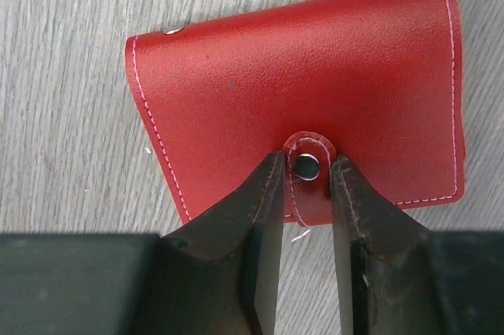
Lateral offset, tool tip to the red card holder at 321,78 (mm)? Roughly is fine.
Right 5mm
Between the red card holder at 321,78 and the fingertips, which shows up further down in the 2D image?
The fingertips
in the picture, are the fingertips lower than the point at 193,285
No
